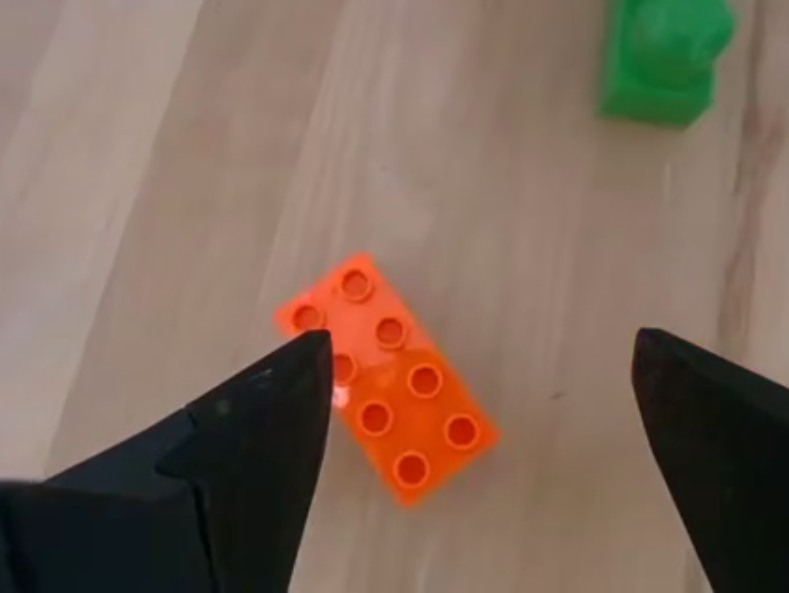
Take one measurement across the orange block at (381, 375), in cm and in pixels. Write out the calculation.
True size: about 6.1 cm
Endpoints: (314, 284), (453, 472)
Apparent size = sqrt((453 - 314)^2 + (472 - 284)^2) = 234 px
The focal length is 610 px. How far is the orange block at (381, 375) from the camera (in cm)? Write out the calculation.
Depth = focal length * true size / apparent size = 610 * 6.1 / 234 = 15.9 cm
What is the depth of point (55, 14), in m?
0.20
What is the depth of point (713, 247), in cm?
18.8
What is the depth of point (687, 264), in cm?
18.7
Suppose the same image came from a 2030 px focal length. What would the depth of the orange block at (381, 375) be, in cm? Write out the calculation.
Depth = focal length * true size / apparent size = 2030 * 6.1 / 234 = 52.9 cm
